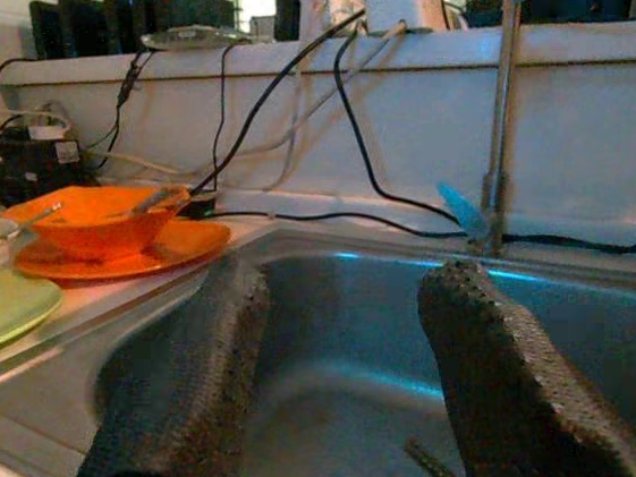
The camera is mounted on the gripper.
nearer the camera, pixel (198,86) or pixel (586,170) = pixel (586,170)
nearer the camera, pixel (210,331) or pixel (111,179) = pixel (210,331)
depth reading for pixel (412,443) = 487 mm
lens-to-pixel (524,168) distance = 523 mm
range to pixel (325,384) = 557 mm
